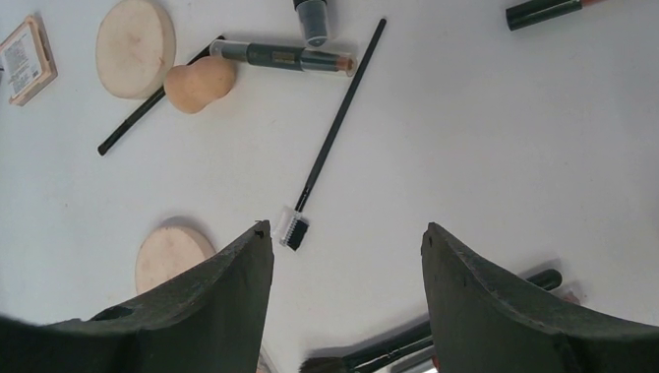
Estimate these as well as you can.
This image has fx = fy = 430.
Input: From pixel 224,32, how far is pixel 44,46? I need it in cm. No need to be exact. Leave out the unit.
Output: 24
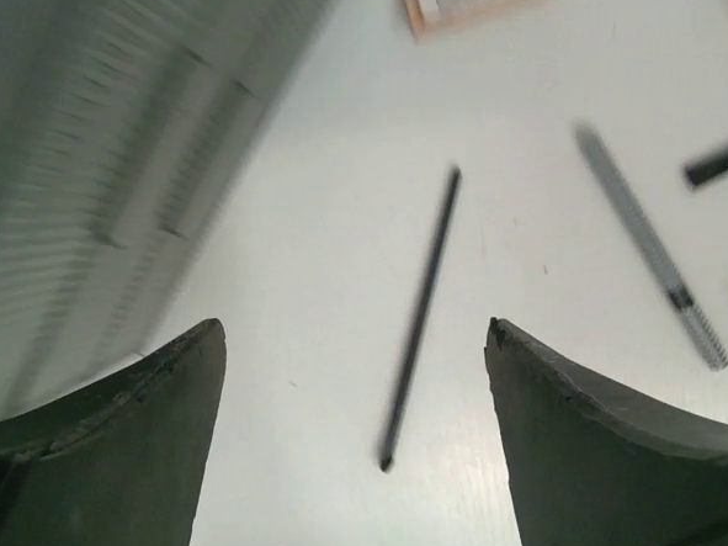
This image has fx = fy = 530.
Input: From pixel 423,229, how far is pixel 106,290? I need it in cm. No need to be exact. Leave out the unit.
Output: 15
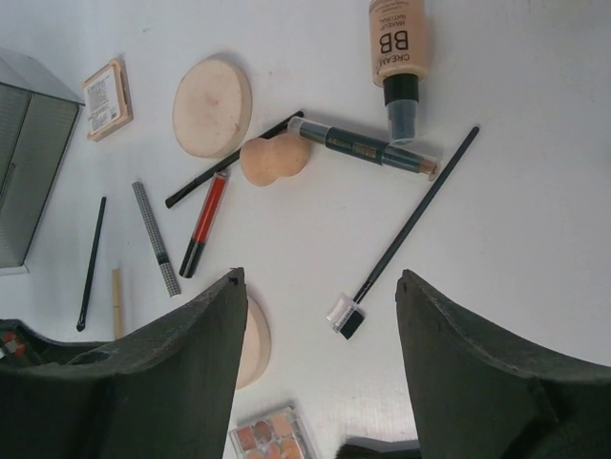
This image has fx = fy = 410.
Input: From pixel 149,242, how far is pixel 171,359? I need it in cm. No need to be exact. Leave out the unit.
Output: 39
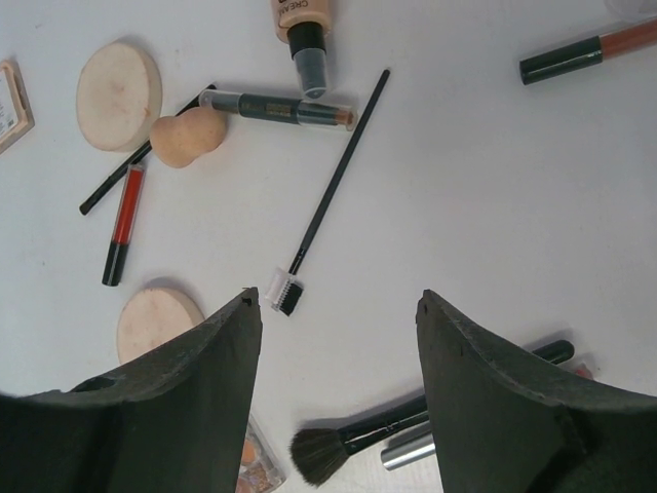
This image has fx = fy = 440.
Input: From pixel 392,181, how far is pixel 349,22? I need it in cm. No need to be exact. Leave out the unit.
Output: 11
